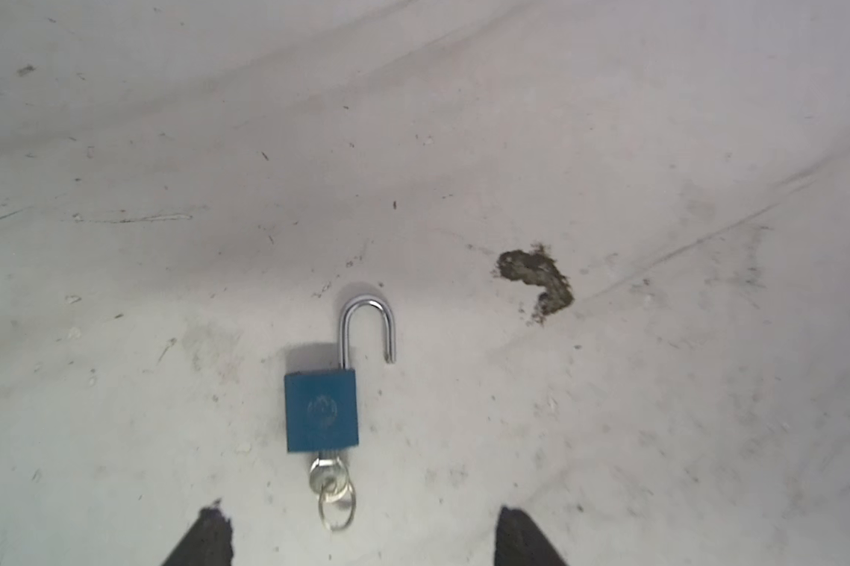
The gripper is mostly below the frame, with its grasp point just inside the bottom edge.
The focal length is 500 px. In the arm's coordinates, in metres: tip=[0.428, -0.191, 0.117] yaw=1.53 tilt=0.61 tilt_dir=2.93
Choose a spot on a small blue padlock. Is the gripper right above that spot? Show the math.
Small blue padlock: pixel (322, 412)
Spot straight below the gripper: (336, 449)
Error right in the image ≈ -0.005 m
Error up in the image ≈ 0.012 m
Image right, in the arm's axes = (cos(yaw), sin(yaw)) = (cos(1.53), sin(1.53)) = (0.041, 0.999)
Image up, in the arm's axes = (-sin(yaw), cos(yaw)) = (-0.999, 0.041)
Move = error right × image right + error up × image up = -0.005 × (0.041, 0.999) + 0.012 × (-0.999, 0.041) = (-0.012, -0.005) m
New position = tip + move = (0.428, -0.191) + (-0.012, -0.005) = (0.416, -0.196) m
Distance to move = √((-0.012)² + (-0.005)²) = 0.013 m
Lined up (within 0.02 m)? 0.013 < 0.02, so yes
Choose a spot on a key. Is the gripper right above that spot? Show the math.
Key: pixel (327, 473)
Spot straight below the gripper: (336, 449)
Error right in the image ≈ -0.003 m
Error up in the image ≈ -0.010 m
Image right, in the arm's axes = (cos(yaw), sin(yaw)) = (cos(1.53), sin(1.53)) = (0.041, 0.999)
Image up, in the arm's axes = (-sin(yaw), cos(yaw)) = (-0.999, 0.041)
Move = error right × image right + error up × image up = -0.003 × (0.041, 0.999) + (-0.010) × (-0.999, 0.041) = (0.010, -0.003) m
New position = tip + move = (0.428, -0.191) + (0.010, -0.003) = (0.438, -0.194) m
Distance to move = √(0.010² + (-0.003)²) = 0.010 m
Lined up (within 0.02 m)? 0.010 < 0.02, so yes
